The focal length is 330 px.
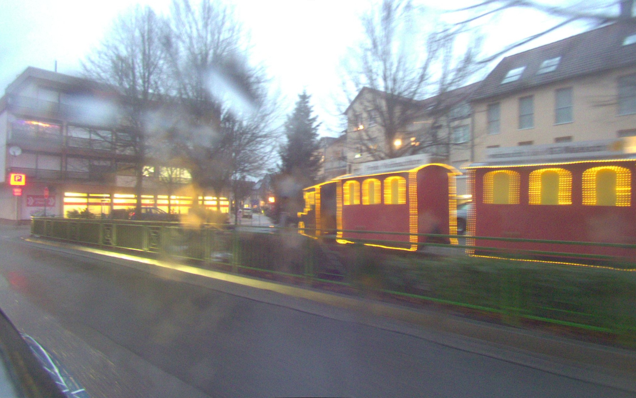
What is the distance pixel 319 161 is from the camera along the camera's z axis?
1790 centimetres

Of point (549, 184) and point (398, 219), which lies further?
point (398, 219)

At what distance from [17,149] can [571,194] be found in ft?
118

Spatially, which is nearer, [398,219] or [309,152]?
[398,219]

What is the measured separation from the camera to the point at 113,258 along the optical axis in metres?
9.47

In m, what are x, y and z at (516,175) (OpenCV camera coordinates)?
(4.15, -0.44, 6.75)

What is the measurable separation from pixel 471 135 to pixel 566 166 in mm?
20876

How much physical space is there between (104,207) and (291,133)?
814 inches

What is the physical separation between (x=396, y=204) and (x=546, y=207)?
3.09m

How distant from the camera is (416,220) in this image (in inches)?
309

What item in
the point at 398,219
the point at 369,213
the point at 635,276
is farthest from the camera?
the point at 369,213

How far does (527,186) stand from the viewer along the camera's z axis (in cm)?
662

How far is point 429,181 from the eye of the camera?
26.8 ft

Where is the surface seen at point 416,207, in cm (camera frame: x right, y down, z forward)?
(246, 22, 787)

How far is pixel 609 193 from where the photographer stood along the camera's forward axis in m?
5.92

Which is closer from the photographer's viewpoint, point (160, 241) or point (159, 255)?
point (160, 241)

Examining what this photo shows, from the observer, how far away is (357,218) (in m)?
9.53

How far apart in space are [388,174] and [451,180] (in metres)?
1.70

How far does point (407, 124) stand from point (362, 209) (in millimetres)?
3837

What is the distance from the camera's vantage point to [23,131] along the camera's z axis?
2728cm

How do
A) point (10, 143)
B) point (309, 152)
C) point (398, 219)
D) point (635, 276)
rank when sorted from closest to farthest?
point (635, 276)
point (398, 219)
point (309, 152)
point (10, 143)

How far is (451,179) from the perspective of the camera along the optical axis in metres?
8.69

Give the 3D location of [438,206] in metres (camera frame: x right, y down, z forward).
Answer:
(3.16, 0.22, 8.37)
